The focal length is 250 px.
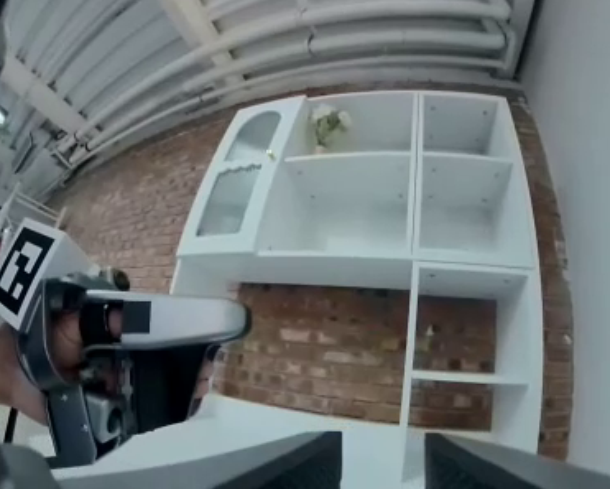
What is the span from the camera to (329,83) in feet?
5.165

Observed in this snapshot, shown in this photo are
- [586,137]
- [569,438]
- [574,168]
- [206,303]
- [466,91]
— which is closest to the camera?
[206,303]

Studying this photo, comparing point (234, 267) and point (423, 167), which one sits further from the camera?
point (234, 267)

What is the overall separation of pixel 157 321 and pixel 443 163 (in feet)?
2.539

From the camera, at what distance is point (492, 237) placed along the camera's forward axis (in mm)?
707

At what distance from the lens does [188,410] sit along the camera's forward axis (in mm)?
151

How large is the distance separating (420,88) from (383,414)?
1.712 metres

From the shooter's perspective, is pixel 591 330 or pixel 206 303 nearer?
pixel 206 303

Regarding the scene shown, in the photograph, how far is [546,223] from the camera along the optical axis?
2.401 feet

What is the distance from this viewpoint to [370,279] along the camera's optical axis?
2.384ft

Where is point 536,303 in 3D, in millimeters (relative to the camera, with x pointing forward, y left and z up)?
(379, -502, -106)

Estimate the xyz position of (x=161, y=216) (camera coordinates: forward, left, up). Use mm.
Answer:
(1584, 894, 199)

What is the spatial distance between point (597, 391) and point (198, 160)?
2290 mm

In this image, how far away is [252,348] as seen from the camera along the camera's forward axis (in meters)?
0.960

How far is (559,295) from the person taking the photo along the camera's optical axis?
59.2cm

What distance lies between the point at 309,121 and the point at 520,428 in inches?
47.03

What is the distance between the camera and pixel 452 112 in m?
0.809

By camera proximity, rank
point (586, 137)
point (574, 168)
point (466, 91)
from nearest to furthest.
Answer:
1. point (586, 137)
2. point (574, 168)
3. point (466, 91)

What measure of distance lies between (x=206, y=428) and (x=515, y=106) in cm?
218.7

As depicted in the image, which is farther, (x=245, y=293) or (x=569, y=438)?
(x=245, y=293)

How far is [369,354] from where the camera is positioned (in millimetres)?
773

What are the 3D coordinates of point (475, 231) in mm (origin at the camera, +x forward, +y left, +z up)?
(750, -590, 74)

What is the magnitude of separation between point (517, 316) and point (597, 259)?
443 millimetres
